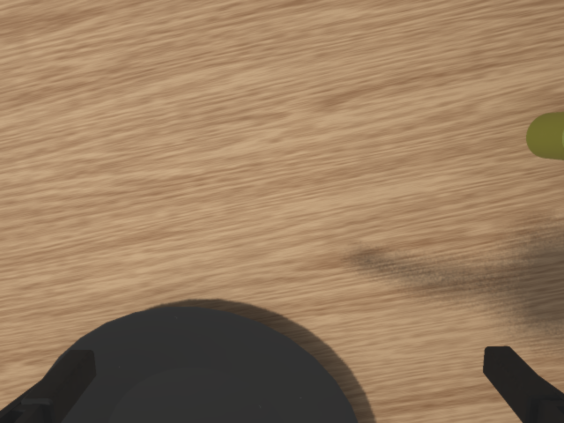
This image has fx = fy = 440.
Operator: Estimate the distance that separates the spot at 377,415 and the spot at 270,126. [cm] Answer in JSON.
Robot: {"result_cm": 19.9}
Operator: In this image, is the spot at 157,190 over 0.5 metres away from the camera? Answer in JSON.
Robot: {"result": false}
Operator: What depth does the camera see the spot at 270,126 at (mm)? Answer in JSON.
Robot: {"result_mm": 259}
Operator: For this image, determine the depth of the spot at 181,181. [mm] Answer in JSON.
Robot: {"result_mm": 267}
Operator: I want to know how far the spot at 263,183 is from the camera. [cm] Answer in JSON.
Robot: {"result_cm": 26.5}
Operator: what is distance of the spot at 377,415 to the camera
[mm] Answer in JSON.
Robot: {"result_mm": 288}
